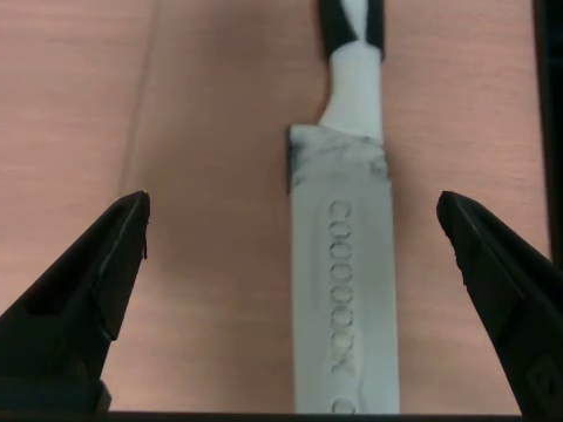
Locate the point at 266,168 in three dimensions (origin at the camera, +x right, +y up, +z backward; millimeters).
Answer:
(-7, 20, -178)

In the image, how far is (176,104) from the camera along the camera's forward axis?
7.29 inches

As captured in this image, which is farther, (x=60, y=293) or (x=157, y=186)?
(x=157, y=186)

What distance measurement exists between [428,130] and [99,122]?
0.521 feet

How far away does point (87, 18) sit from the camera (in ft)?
0.64

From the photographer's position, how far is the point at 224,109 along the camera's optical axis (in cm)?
18.4

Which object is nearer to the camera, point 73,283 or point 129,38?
point 73,283

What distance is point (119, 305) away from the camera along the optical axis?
96 mm

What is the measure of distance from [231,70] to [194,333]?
4.92 inches

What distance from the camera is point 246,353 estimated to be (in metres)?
0.16

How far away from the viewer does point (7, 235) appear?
0.18m

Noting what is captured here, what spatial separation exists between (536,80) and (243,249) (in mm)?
160

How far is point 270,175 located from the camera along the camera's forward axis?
0.581 feet

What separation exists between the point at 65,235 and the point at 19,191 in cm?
3.3

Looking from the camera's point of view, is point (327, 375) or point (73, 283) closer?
point (73, 283)

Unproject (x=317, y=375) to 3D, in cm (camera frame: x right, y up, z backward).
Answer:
(1.4, -6.5, -15.1)

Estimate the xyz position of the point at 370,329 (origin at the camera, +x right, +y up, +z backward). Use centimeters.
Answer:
(3.5, -4.7, -15.4)

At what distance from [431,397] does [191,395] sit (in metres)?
0.10

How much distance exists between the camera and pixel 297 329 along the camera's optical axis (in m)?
0.15

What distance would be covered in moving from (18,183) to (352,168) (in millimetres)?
158

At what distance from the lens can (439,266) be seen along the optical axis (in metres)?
0.17
